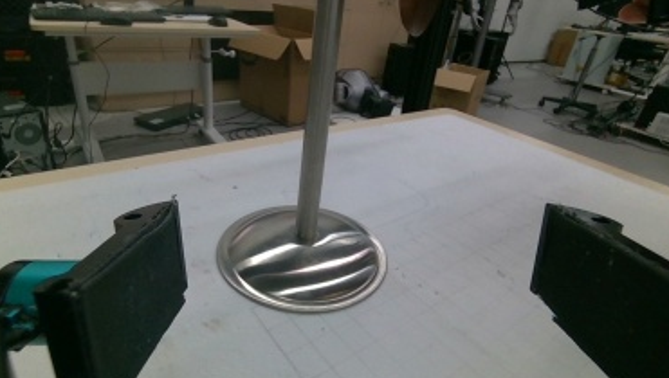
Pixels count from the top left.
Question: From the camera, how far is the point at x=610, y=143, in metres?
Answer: 2.969

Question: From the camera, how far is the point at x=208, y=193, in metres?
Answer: 0.420

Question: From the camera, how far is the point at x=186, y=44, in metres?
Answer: 2.134

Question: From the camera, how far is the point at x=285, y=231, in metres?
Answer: 0.362

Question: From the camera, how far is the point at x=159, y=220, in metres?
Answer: 0.079

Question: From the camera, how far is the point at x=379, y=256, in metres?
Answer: 0.352

